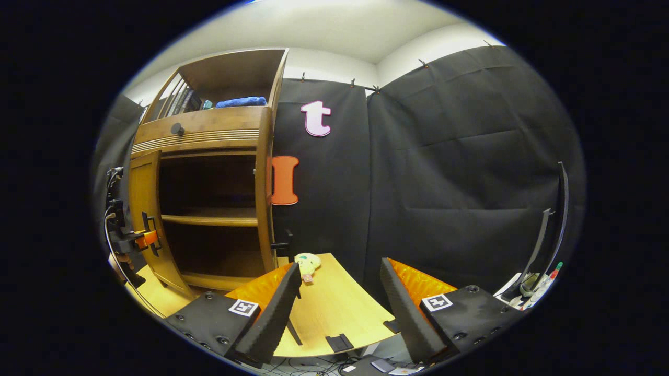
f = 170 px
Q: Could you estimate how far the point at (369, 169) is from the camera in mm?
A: ~1168 mm
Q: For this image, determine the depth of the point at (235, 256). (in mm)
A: ~693 mm
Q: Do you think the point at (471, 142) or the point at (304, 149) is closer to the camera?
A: the point at (471, 142)
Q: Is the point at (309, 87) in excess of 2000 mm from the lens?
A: no
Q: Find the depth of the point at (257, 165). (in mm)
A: ~172 mm
